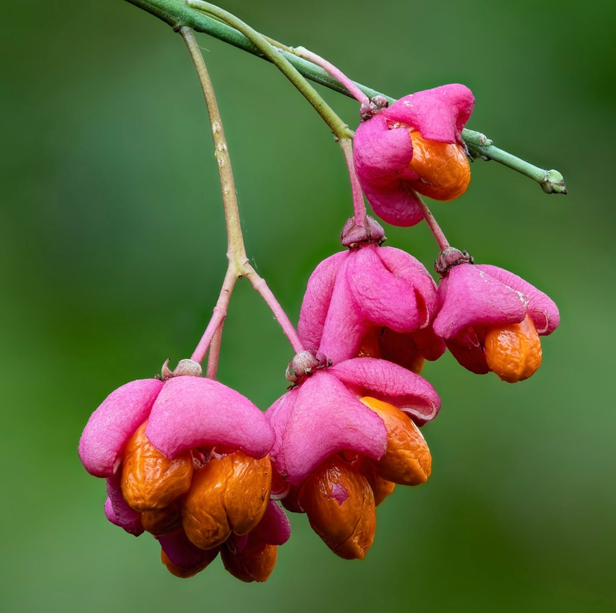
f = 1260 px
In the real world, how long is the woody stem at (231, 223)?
2.7 centimetres

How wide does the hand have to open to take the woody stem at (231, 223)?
0.1 centimetres

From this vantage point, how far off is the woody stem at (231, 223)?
9.9 centimetres

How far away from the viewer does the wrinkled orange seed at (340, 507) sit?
9.0 centimetres

